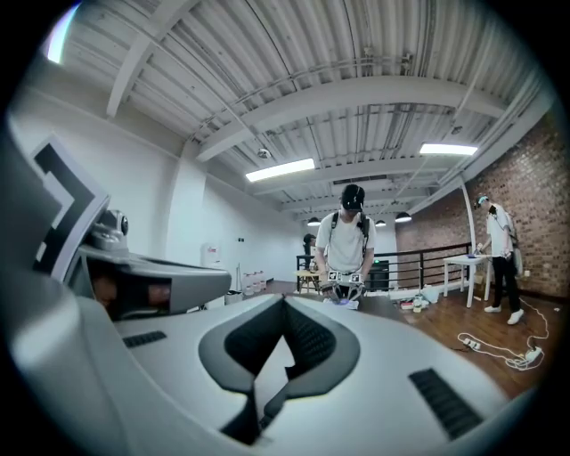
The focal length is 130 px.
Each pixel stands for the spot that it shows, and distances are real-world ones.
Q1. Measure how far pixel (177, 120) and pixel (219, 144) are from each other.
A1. The actual distance between pixel (177, 120) and pixel (219, 144) is close to 0.88 m.

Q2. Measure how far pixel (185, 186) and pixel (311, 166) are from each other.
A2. The actual distance between pixel (185, 186) and pixel (311, 166) is close to 2.09 m.

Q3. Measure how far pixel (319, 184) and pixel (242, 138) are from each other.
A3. The actual distance between pixel (319, 184) and pixel (242, 138) is close to 2.87 m.

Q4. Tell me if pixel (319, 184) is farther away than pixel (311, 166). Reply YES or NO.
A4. YES

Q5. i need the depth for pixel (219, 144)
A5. The z-distance from the camera to pixel (219, 144) is 1.76 m.

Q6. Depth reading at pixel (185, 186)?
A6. Measured from the camera, pixel (185, 186) is 1.90 m away.

